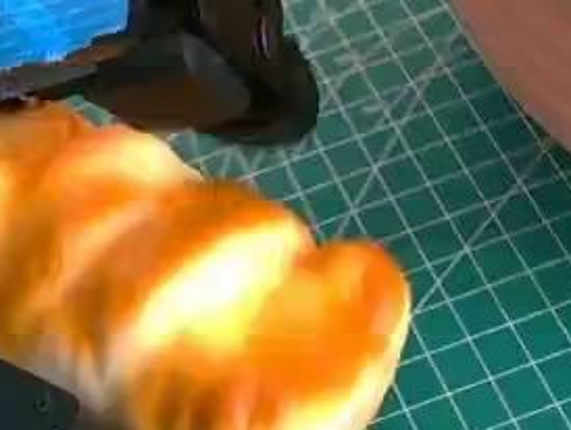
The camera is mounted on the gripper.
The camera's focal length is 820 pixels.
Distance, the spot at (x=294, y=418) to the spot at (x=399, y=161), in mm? 100 mm
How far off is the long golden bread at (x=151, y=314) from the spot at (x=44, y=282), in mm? 19 mm
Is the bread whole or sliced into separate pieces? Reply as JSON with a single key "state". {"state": "whole"}
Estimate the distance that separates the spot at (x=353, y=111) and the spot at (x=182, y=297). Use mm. 102 mm
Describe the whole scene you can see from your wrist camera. A golden-brown loaf of bread with pale ridges lies across the left and lower part of the view, on a green mat with a white grid. Dark gripper parts show near the top and at the lower left edge. There is a bright blue area in the top left corner and a smooth pinkish-brown curved shape in the top right.
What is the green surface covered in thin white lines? It looks like a cutting mat marked with a grid.
